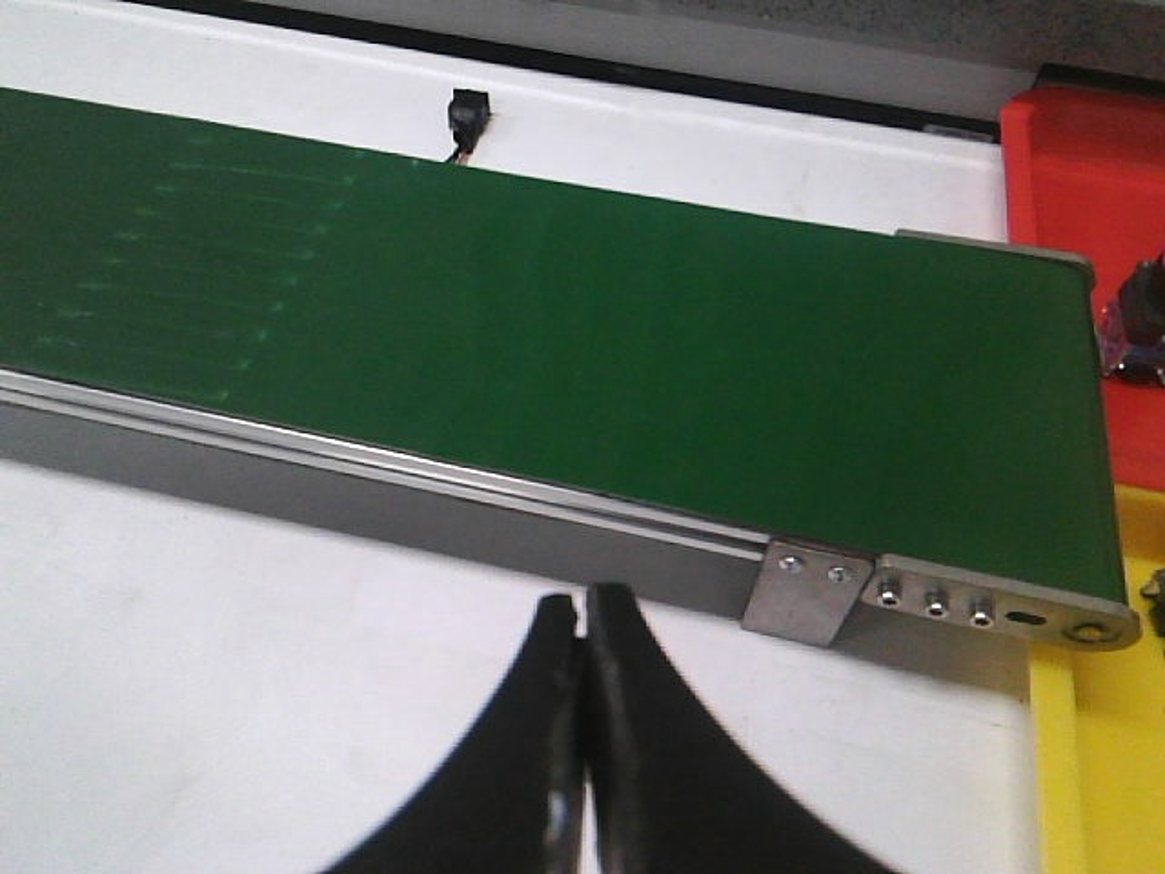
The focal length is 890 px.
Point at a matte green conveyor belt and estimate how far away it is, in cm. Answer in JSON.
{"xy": [871, 392], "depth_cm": 32.3}
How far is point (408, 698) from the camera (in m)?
0.33
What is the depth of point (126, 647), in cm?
33.8
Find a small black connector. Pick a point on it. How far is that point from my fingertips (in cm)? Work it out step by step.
Where the fingertips would meet: at (600, 661), depth ≈ 11.7 cm
Small black connector: at (470, 104), depth ≈ 50.5 cm
Forward = object depth - fingertip depth = 50.5 - 11.7 = 38.8 cm
Right of the fingertips ≈ -6.3 cm
Down from the fingertips ≈ -20.6 cm
Distance = √(forward² + right² + down²) = √(38.8² + (-6.3)² + (-20.6)²) = 44.4 cm
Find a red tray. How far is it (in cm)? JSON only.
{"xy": [1082, 150], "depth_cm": 49.6}
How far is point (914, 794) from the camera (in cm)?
30.8
